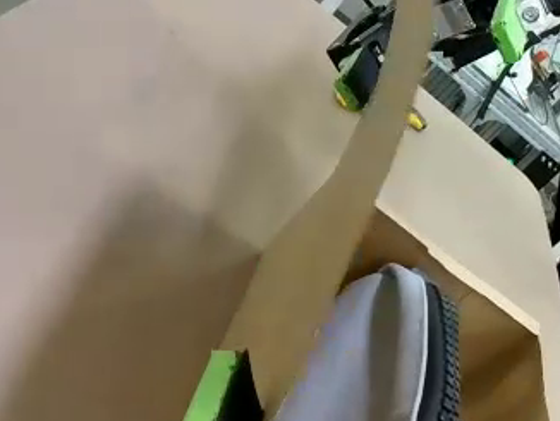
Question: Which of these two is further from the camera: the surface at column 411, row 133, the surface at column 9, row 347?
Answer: surface at column 411, row 133

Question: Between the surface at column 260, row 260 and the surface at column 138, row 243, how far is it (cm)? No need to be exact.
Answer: 8

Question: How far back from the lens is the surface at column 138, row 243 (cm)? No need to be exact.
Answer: 35

